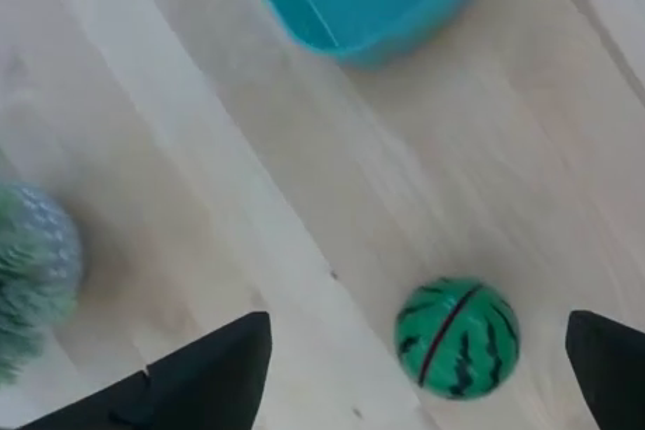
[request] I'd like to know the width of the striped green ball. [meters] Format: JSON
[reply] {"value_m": 0.056}
